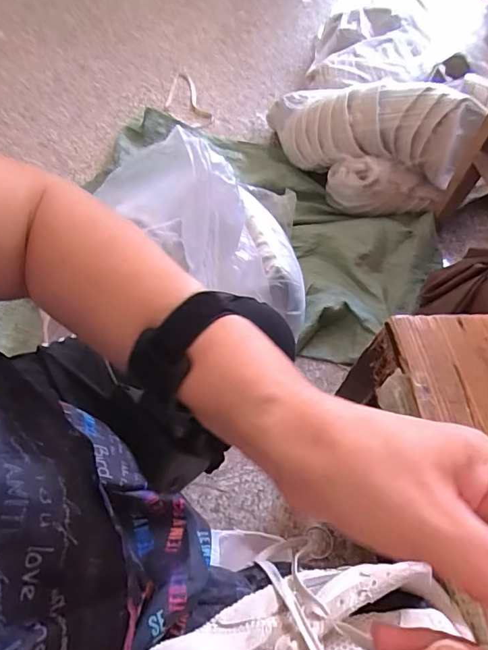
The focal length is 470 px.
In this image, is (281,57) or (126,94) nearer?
(126,94)

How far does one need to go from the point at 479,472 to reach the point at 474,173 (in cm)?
91.6

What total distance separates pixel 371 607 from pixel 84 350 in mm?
331

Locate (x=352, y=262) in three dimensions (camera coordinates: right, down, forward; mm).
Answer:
(234, -134, 1011)

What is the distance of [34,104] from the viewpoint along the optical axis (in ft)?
3.842

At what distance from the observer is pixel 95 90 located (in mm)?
1233

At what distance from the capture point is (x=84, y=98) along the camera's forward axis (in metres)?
1.196

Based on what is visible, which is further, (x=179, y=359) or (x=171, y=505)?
(x=171, y=505)

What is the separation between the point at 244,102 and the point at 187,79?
0.550ft

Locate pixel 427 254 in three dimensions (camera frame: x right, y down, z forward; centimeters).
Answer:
(40.9, -15.8, 104.5)

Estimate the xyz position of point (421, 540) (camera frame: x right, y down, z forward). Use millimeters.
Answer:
(64, 78, 170)

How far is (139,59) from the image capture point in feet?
4.216

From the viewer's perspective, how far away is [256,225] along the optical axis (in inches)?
33.49

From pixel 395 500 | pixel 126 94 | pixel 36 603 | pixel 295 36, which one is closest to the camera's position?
pixel 395 500

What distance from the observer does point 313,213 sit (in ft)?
3.537

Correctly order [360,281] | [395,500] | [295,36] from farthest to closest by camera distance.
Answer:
[295,36] → [360,281] → [395,500]

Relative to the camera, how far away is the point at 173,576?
32.6 centimetres

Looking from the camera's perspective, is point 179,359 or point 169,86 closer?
point 179,359

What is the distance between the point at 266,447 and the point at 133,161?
682 mm

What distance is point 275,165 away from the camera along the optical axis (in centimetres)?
114.1

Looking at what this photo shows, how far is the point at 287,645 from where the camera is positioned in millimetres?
295

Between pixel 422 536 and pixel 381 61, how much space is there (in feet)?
4.447

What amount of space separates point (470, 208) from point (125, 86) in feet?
3.108
